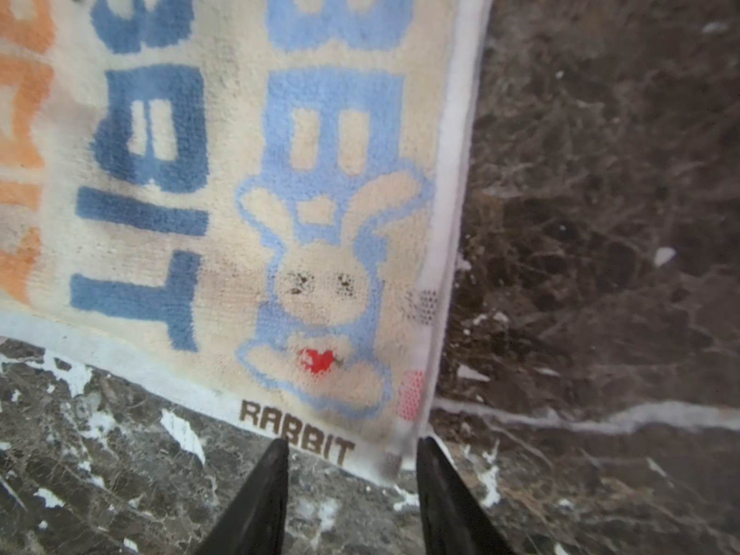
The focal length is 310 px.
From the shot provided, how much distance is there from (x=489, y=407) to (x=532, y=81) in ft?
0.302

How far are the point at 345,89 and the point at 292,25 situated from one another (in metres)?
0.021

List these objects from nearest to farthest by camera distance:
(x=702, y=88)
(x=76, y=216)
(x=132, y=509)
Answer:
1. (x=702, y=88)
2. (x=76, y=216)
3. (x=132, y=509)

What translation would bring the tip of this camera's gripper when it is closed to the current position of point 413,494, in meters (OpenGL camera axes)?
(0.023, -0.026, -0.025)

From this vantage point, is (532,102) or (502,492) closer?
(532,102)

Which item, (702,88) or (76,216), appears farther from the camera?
(76,216)

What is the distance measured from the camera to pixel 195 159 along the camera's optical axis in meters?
0.094

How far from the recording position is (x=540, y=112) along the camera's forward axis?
3.43 inches

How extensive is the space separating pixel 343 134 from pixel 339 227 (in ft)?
0.081

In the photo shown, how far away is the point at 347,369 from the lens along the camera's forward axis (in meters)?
0.103

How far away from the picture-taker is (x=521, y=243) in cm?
9.5

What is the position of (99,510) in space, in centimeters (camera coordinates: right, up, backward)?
(-14.4, -11.6, -15.5)

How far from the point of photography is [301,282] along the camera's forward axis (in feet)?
0.325

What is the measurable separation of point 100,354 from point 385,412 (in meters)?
0.121

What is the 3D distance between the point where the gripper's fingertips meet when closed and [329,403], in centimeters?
1.8

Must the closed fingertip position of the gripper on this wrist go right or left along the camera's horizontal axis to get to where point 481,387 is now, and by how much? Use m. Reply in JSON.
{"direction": "right", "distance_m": 0.044}

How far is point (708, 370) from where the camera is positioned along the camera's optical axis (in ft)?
0.308

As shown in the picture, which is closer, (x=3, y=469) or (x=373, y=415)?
(x=373, y=415)

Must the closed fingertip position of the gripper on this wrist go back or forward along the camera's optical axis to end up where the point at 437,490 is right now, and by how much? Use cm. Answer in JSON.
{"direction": "back", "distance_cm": 2.3}

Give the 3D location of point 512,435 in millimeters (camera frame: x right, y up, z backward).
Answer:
(47, -50, -108)

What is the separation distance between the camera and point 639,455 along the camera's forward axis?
0.335 ft

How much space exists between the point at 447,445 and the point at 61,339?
6.41 inches

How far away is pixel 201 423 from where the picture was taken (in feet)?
0.428

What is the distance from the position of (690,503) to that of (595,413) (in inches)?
1.53

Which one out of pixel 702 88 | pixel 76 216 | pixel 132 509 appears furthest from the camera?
pixel 132 509

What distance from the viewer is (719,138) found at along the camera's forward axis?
8.2 cm

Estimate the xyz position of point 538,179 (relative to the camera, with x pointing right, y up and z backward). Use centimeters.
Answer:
(4.7, 2.6, -9.1)
